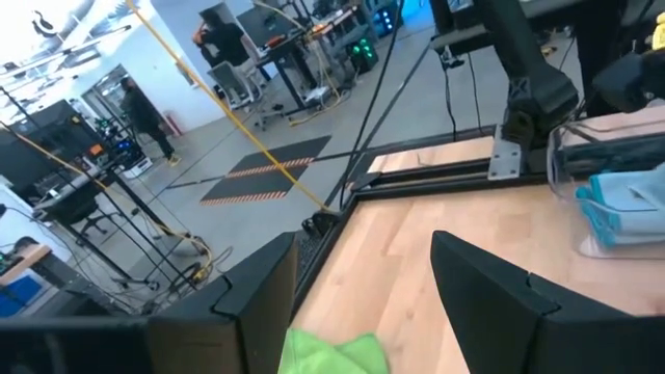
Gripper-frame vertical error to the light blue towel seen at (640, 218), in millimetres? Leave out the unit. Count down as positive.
106
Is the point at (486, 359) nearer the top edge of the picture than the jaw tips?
no
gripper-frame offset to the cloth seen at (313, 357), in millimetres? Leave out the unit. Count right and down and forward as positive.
(-40, 310, 248)
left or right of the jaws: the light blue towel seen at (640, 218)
right
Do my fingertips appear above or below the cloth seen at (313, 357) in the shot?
above
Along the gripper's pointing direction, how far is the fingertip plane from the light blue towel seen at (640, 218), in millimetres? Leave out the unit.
251
